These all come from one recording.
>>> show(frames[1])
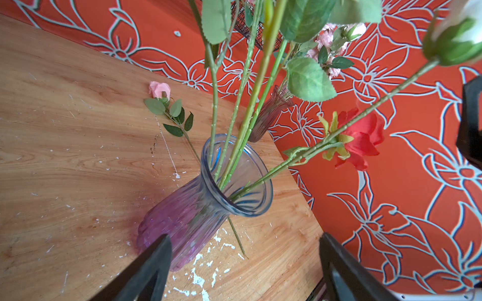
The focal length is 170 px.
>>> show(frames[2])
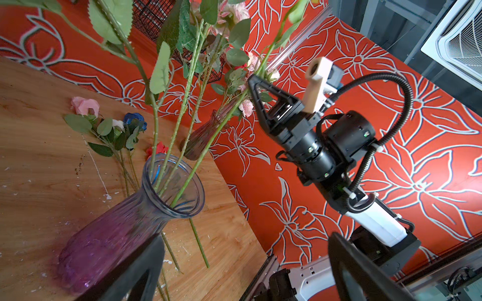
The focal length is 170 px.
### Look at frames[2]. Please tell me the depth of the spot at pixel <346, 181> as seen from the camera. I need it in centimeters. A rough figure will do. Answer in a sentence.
From where the picture was taken, the spot at pixel <346, 181> is about 29 centimeters away.

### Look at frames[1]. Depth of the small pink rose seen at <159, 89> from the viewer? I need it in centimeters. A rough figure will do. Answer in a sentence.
Along the camera's viewing axis, the small pink rose seen at <159, 89> is 47 centimeters out.

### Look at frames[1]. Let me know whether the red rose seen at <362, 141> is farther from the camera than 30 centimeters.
no

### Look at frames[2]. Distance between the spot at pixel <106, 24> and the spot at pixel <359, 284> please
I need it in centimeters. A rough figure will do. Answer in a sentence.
The segment joining the spot at pixel <106, 24> and the spot at pixel <359, 284> has a length of 21 centimeters.

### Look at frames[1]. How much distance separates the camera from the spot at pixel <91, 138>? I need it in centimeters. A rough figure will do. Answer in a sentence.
The estimated depth of the spot at pixel <91, 138> from the camera is 33 centimeters.

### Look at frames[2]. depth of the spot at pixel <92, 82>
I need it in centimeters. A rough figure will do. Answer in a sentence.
The image puts the spot at pixel <92, 82> at a depth of 55 centimeters.

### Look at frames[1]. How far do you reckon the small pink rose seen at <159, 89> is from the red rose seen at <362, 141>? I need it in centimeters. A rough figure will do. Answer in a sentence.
The real-world distance between the small pink rose seen at <159, 89> and the red rose seen at <362, 141> is approximately 48 centimeters.

